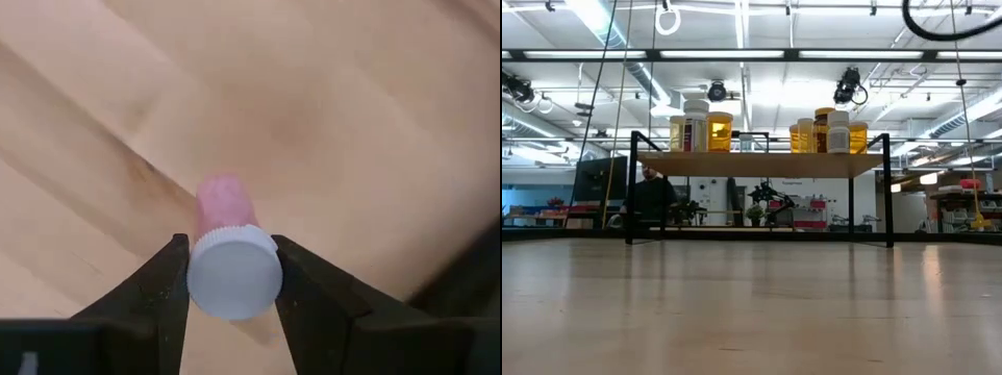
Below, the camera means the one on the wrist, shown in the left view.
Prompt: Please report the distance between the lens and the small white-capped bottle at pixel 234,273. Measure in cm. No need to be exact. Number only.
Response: 9

